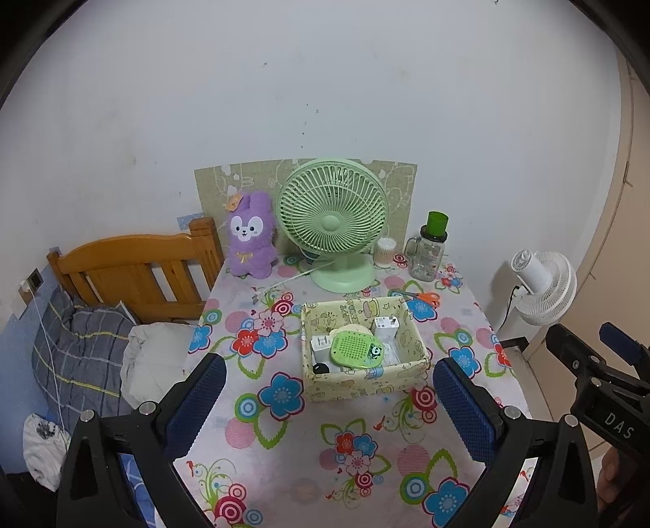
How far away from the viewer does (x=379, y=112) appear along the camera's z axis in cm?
49.0

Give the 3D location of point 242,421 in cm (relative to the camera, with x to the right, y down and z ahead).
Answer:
(-14.7, 23.7, 36.5)

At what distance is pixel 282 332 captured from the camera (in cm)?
52.1

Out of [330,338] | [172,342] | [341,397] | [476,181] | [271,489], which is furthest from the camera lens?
[476,181]

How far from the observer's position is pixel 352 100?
47.0 centimetres

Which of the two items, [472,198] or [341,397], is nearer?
[341,397]

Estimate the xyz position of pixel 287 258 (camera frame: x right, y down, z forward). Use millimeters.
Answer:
(-121, -74, 724)

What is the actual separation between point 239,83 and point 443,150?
54.5cm

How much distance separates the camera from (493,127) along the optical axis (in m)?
0.486

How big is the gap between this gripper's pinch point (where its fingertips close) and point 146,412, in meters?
0.095

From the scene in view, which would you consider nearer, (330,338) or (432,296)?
(330,338)

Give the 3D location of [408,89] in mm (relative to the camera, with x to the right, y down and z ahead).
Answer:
(195, -470, 445)

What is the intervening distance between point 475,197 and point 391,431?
685mm

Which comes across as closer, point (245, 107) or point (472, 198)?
point (245, 107)

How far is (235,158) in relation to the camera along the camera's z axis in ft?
1.794

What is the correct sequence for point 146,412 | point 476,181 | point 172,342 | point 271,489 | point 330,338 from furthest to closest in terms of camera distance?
point 476,181 → point 172,342 → point 330,338 → point 271,489 → point 146,412

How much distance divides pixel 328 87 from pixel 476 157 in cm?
44.8

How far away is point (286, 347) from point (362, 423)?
214mm

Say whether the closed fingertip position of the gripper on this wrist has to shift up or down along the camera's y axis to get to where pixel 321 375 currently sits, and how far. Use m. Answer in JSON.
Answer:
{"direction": "down", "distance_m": 0.095}

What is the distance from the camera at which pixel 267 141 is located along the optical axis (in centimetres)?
52.9

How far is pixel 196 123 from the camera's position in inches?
18.37

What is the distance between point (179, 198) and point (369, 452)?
30.00 inches

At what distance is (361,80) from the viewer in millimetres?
433

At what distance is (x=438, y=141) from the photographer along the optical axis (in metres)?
0.536

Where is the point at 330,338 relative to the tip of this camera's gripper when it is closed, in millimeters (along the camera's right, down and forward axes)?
(4, 64, 315)

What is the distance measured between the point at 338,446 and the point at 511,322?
1.268 metres

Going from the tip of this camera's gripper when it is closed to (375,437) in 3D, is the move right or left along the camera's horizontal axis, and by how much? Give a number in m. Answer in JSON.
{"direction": "right", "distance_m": 0.078}
